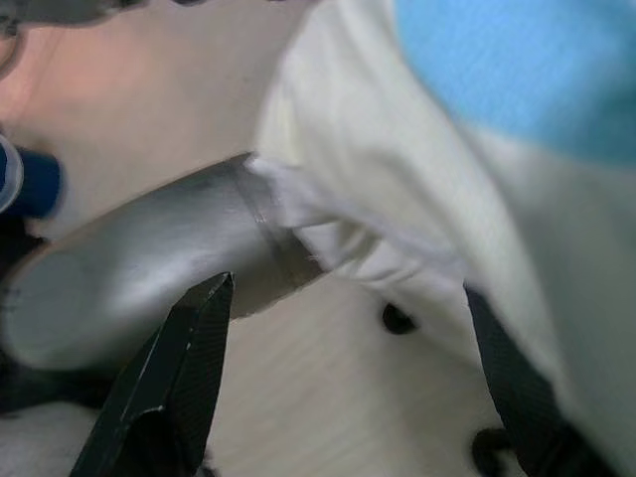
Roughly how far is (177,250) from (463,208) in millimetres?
145

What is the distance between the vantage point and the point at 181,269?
0.182 m

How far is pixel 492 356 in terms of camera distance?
0.080m

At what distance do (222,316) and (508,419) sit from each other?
65mm

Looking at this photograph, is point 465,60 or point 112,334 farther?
point 112,334

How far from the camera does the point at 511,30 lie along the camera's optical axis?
6.9 centimetres

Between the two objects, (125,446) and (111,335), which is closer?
(125,446)

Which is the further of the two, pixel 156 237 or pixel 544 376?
pixel 156 237

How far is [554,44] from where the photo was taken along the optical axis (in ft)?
0.220

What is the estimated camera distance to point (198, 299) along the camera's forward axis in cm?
8.9

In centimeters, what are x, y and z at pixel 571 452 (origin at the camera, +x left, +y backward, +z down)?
(-4.1, -6.4, 3.5)

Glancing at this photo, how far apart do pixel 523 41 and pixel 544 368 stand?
56 mm

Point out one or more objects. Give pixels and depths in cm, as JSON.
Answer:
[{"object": "silver arm segment", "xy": [139, 287], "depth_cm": 17.9}]

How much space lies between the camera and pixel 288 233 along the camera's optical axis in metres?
0.190

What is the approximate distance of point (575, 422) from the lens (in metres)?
0.064

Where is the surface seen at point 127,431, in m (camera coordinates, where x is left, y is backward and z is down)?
(0.030, -0.064, 0.032)

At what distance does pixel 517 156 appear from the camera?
68 millimetres

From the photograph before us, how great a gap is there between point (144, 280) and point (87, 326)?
0.031 m
